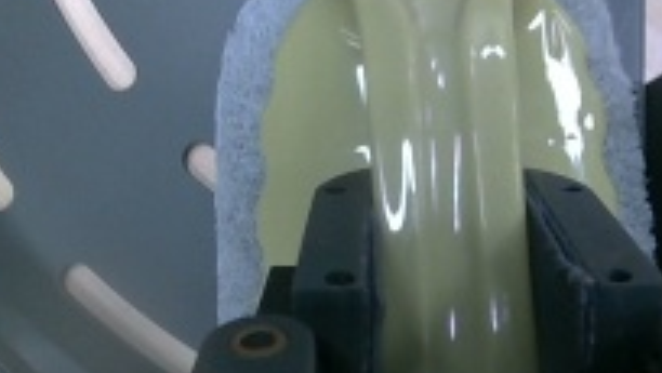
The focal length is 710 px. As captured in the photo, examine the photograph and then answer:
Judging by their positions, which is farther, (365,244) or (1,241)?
(1,241)

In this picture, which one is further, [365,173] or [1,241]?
[1,241]

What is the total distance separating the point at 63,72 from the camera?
0.560ft

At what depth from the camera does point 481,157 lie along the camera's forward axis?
0.091 metres

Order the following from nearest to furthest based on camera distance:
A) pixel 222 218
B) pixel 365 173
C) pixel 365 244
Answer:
pixel 365 244, pixel 365 173, pixel 222 218

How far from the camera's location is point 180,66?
0.167m

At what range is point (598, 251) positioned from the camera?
0.079 metres

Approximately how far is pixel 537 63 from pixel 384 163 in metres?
0.040

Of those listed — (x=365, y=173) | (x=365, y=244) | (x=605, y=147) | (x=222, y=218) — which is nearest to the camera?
(x=365, y=244)

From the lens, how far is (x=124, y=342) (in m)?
0.167

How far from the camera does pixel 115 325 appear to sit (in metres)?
0.168

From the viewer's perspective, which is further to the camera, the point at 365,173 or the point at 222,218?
the point at 222,218

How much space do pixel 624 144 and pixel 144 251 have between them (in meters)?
0.109

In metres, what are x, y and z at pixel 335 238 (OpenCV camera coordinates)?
(0.001, 0.006, 0.085)

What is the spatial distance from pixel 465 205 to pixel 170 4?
0.105 meters

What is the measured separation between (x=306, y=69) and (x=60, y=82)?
80 mm

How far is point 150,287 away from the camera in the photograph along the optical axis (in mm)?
167

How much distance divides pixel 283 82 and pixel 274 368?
0.065 metres

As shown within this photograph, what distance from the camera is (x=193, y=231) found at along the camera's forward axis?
16.5cm

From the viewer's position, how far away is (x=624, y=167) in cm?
13.7

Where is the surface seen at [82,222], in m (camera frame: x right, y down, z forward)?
(-0.057, 0.008, 0.169)

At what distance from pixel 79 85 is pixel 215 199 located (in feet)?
0.140

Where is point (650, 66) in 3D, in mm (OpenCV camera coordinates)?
(72, -27, 154)
